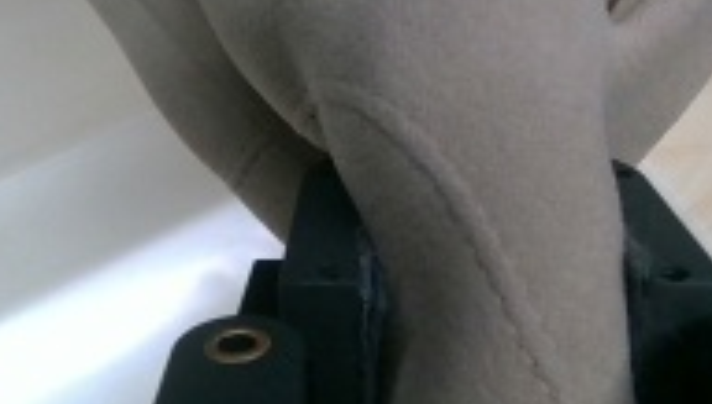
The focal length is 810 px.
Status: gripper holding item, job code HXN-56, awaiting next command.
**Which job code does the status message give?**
The job code is HXN-56.

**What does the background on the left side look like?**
A pale, brightly lit surface

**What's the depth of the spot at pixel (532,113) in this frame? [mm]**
82 millimeters

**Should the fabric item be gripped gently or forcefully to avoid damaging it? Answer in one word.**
Gently

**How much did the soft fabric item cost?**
Can't tell from the photo.

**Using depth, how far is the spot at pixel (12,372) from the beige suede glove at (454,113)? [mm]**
234 millimeters

